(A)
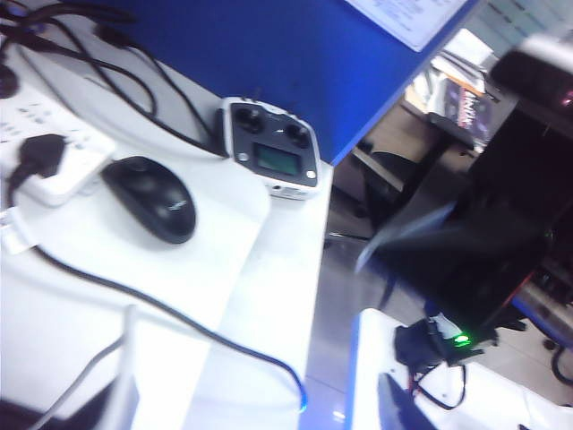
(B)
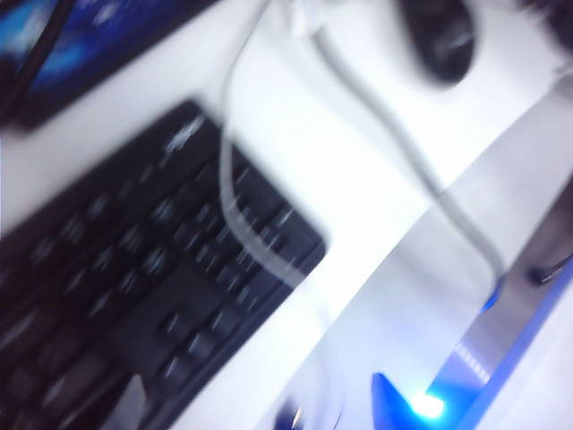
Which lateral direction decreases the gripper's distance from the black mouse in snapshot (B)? right
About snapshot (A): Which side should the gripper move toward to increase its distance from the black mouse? right
